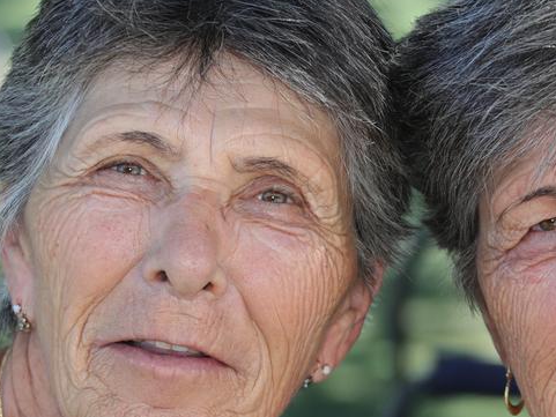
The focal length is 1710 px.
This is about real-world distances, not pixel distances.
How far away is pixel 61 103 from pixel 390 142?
48 cm

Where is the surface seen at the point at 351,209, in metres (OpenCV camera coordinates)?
(0.11, 0.00, 2.48)

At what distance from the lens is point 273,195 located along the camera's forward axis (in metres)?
2.43

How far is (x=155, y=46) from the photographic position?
2.41 m

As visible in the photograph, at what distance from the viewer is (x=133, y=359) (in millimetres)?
2339

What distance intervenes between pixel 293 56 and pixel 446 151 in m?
0.25

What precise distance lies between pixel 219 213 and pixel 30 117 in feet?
1.18

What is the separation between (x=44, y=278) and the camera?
245cm

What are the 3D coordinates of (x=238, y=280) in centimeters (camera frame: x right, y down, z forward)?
(-5, 10, 235)

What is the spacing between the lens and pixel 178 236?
2.32 m

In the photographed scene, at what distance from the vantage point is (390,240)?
257 cm

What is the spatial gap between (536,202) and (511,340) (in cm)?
20

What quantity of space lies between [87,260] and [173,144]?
0.20 meters

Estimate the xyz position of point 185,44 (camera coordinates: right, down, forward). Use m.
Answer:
(-0.13, -0.23, 2.41)

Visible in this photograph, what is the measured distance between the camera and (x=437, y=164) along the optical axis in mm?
2433

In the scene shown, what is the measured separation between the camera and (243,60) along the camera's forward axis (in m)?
2.39

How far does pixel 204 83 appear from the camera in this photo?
2.38 m
